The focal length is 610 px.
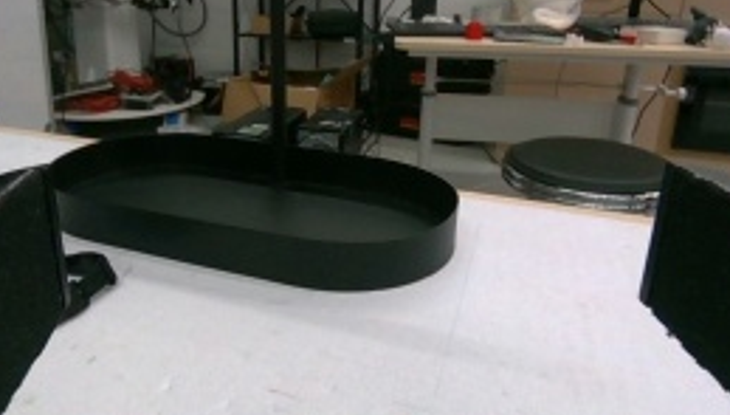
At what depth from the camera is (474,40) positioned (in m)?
1.499

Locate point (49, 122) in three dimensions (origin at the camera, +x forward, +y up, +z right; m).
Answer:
(2.565, 0.375, -1.411)

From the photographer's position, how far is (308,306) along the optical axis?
0.326 m

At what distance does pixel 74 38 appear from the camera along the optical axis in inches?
117.82

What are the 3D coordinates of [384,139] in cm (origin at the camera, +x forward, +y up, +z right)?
(310.0, 34.3, 9.0)

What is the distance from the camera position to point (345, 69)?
9.722 ft

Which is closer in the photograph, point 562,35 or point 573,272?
point 573,272

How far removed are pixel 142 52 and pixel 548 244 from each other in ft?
11.270

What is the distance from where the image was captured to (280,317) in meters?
0.313

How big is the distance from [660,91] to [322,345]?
213.6 centimetres

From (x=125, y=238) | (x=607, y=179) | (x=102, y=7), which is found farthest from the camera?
(x=102, y=7)

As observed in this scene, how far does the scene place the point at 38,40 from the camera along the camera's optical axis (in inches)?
93.88

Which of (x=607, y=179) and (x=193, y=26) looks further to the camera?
(x=193, y=26)

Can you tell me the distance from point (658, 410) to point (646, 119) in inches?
97.57

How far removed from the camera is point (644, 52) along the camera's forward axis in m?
1.417

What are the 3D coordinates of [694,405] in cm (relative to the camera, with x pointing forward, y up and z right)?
(27.6, -8.0, 13.4)

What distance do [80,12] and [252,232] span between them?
3.112 m

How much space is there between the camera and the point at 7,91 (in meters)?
2.296

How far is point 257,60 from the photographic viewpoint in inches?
137.15

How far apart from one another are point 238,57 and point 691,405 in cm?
332.6

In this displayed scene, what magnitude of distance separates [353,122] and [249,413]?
182.6 cm

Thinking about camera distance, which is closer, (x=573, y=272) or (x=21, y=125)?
(x=573, y=272)

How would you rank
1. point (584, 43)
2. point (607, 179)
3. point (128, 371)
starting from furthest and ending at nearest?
point (584, 43) → point (607, 179) → point (128, 371)
